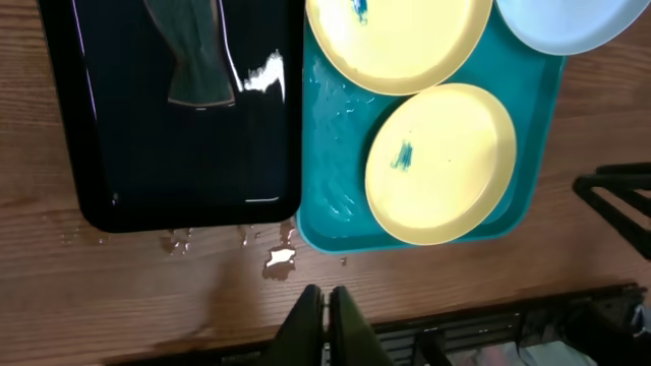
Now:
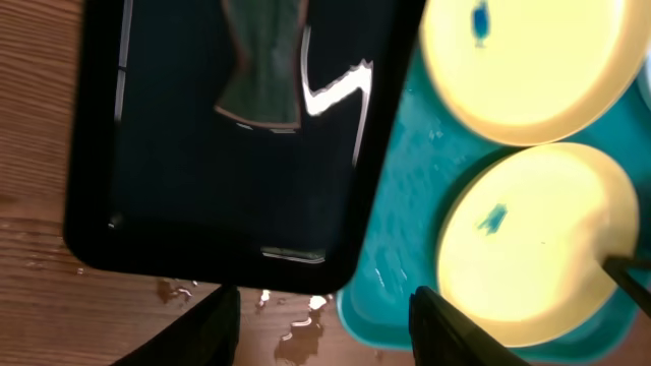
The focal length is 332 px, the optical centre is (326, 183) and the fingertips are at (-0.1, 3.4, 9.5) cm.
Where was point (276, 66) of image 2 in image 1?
[205, 59]
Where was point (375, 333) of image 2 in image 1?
[335, 245]
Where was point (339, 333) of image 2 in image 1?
[308, 250]
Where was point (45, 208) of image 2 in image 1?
[60, 201]
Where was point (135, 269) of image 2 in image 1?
[141, 228]
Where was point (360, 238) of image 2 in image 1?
[299, 176]
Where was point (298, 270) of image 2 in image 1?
[260, 208]
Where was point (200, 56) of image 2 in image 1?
[145, 61]
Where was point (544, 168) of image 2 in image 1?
[434, 105]
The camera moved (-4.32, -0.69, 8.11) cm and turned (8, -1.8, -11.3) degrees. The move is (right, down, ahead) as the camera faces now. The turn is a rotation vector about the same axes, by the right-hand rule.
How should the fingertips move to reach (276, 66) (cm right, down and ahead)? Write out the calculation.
Match in image 1: (205, 59)
Lens distortion: small
Corrected for the turn = (205, 59) rotated by (-8, 1.8, 11.3) degrees = (242, 91)
Parallax in x = 242 − 276 = -34 px
Pixels from centre = 242 − 326 = -84 px
Depth = (focal length × move right − pixels from centre × move ahead) / parallax = (332 × (-4.32) − (-84) × 8.11) / (-34) = (-1434.24 − (-681.24)) / (-34) = -753 / (-34) = 22.1 cm
Right of the camera = (x − centre x) × depth / focal length = (276 − 326) × 22.1 / 332 = -3.3 cm
Down from the camera = (y − centre y) × depth / focal length = (66 − 183) × 22.1 / 332 = -7.8 cm
From the fingertips = (right, down, depth) − fingertips = (-3.3, -7.8, 22.1) − (-0.1, 3.4, 9.5) = (-3.2, -11.2, 12.6) cm
Would closing now pinch that exact spot? no
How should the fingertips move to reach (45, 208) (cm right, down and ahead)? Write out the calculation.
Match in image 1: (60, 201)
Lens distortion: small
Corrected for the turn = (60, 201) rotated by (-8, 1.8, 11.3) degrees = (72, 196)
Parallax in x = 72 − 45 = 27 px
Pixels from centre = 72 − 326 = -254 px
Depth = (focal length × move right − pixels from centre × move ahead) / parallax = (332 × (-4.32) − (-254) × 8.11) / 27 = (-1434.24 − (-2059.94)) / 27 = 625.7 / 27 = 23.2 cm
Right of the camera ≈ -19.9 cm
Down from the camera ≈ 1.8 cm
From the fingertips = (right, down, depth) − fingertips = (-19.9, 1.8, 23.2) − (-0.1, 3.4, 9.5) = (-19.8, -1.6, 13.7) cm
Would closing now pinch that exact spot? no
